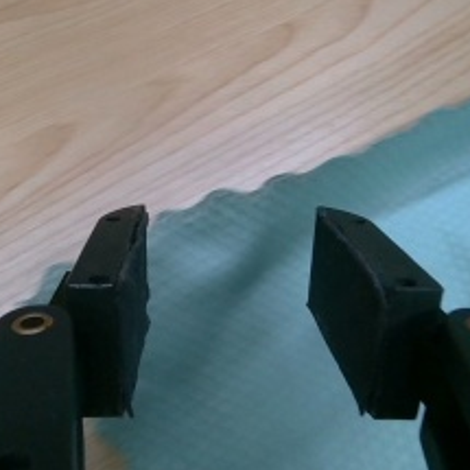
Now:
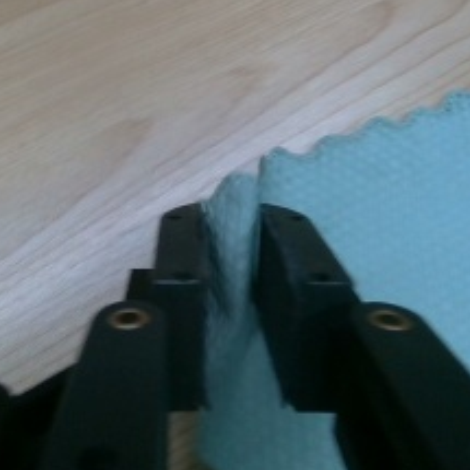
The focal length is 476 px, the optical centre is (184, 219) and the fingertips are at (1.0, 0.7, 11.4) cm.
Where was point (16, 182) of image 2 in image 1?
out of view
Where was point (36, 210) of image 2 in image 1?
out of view
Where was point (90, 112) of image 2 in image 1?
[23, 118]
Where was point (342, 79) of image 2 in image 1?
[245, 89]
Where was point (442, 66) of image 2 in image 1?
[334, 78]
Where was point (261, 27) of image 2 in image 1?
[177, 45]
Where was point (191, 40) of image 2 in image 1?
[116, 56]
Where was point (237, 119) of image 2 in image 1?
[151, 122]
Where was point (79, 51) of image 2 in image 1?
[18, 65]
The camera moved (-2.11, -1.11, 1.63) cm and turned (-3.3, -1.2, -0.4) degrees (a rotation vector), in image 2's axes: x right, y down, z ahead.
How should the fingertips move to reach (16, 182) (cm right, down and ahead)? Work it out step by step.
Match in image 1: out of view, so can't triangulate
Depth ≈ 12.3 cm
Right of the camera = (x − centre x) × depth ÷ focal length = (16 − 184) × 12.3 ÷ 476 = -4.3 cm
Down from the camera = (y − centre y) × depth ÷ focal length = (182 − 219) × 12.3 ÷ 476 = -1.0 cm
Offset = (right, down, depth) − fingertips = (-4.3, -1.0, 12.3) − (1.0, 0.7, 11.4) = (-5.3, -1.7, 0.9) cm
Is that point where the fingertips would close? no
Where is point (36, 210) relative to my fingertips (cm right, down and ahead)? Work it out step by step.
Match in image 1: out of view, so can't triangulate
Depth ≈ 12.0 cm
Right of the camera = (x − centre x) × depth ÷ focal length = (36 − 184) × 12.0 ÷ 476 = -3.7 cm
Down from the camera = (y − centre y) × depth ÷ focal length = (210 − 219) × 12.0 ÷ 476 = -0.2 cm
Offset = (right, down, depth) − fingertips = (-3.7, -0.2, 12.0) − (1.0, 0.7, 11.4) = (-4.7, -0.9, 0.6) cm
Is that point where the fingertips would close? maybe
